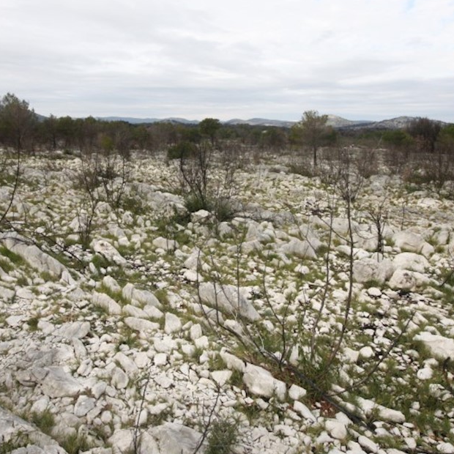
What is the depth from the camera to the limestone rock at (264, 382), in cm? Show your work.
Edges: (242, 376), (286, 390)
Physical size across the view ≈ 36.1 cm
Size in pixels = √((286 - 242)² + (390 - 376)²) = 46 px
Focal length ≈ 380 px
Distance from the camera = focal length · physical size / size in pixels = 380 · 36.1 / 46 = 298.2 cm
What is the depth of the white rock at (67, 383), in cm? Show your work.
Edges: (41, 382), (89, 382)
Physical size across the view ≈ 35.3 cm
Size in pixels = 89 - 41 = 48 px
Distance from the camera = focal length · physical size / size in pixels = 380 · 35.3 / 48 = 279.5 cm
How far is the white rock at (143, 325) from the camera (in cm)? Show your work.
Edges: (123, 321), (159, 328)
Physical size across the view ≈ 35.0 cm
Size in pixels = √((159 - 123)² + (328 - 321)²) = 37 px
Distance from the camera = focal length · physical size / size in pixels = 380 · 35.0 / 37 = 359.5 cm
